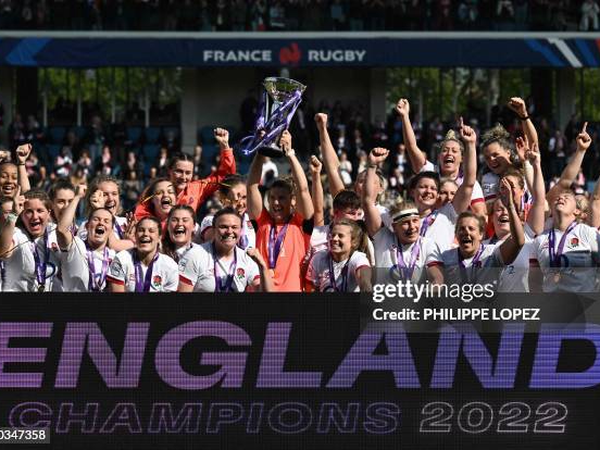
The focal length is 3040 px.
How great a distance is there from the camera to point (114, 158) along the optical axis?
6206 cm

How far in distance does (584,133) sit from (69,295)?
4.74m

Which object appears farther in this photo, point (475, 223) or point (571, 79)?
point (571, 79)

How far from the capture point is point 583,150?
21547 millimetres

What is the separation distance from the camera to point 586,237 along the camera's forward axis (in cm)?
2005

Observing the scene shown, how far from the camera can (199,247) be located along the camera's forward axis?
20.0 metres

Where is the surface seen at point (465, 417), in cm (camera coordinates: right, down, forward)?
(101, 118, 1858)

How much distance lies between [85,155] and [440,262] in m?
39.5

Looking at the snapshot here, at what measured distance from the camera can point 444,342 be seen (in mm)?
18562

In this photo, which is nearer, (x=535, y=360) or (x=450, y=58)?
(x=535, y=360)

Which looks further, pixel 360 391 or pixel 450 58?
pixel 450 58

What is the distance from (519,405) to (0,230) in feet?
12.0

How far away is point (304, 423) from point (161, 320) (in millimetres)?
1079

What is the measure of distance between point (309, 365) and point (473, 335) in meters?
1.02

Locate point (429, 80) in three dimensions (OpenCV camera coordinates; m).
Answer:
(3.27, -3.62, 76.56)

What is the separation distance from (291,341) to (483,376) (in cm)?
119

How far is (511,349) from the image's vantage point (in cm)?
1855

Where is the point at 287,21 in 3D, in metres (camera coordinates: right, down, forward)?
(-0.27, -4.46, 66.56)

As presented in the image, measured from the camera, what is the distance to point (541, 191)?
2058 cm

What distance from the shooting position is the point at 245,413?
61.1ft

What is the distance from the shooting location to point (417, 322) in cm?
1850
